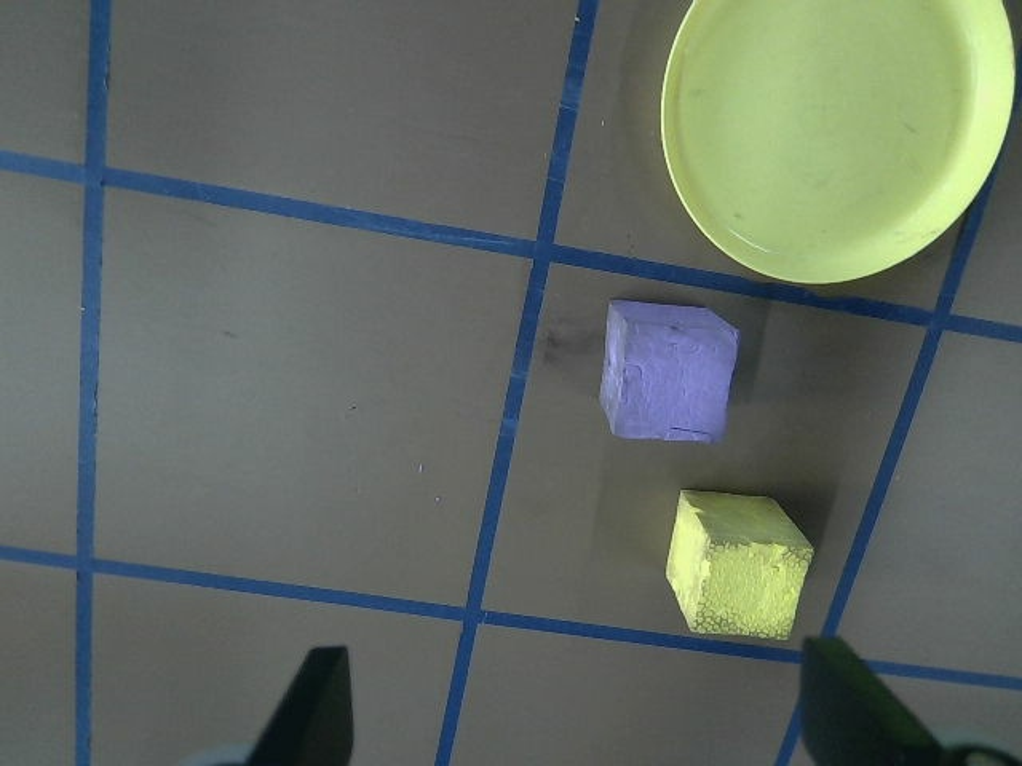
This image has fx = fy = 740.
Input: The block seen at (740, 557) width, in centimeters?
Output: About 8.3 centimeters
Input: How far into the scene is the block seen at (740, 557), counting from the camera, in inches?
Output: About 15.9 inches
